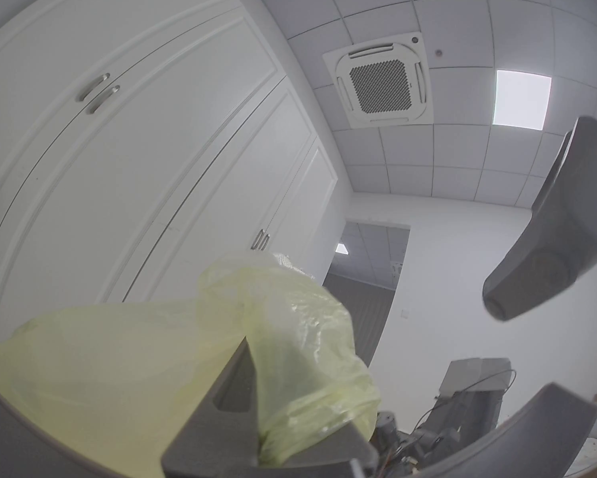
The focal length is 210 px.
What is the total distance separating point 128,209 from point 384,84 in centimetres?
205.9

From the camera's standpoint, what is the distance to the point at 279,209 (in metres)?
0.98

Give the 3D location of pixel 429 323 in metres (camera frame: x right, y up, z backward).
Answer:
(1.426, -0.917, -1.995)

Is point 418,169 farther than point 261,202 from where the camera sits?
Yes

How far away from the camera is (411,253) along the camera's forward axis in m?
2.42

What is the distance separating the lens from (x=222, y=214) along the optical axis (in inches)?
28.41

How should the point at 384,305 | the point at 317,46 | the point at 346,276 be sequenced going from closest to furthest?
the point at 317,46, the point at 384,305, the point at 346,276

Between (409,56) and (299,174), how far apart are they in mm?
1377

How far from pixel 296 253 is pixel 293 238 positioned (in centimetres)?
9.6

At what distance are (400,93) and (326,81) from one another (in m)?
0.73

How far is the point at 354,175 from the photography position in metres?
2.88

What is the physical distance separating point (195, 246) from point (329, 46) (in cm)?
198.8

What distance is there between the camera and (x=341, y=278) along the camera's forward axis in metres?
6.92

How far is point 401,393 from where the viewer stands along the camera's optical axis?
178.7 centimetres

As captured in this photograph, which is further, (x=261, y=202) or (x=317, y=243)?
(x=317, y=243)

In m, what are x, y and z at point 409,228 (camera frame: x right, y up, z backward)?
(1.445, 0.126, -2.568)

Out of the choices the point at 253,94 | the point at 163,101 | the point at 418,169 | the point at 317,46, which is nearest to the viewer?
the point at 163,101

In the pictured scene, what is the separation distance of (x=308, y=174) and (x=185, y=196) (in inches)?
28.21

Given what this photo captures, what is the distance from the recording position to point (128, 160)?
41.9 centimetres

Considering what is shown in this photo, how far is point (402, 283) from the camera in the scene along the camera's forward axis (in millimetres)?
2306

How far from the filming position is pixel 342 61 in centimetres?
145.2

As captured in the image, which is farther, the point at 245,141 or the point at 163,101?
the point at 245,141

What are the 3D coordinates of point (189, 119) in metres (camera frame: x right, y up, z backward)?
(-0.341, 0.381, -0.537)
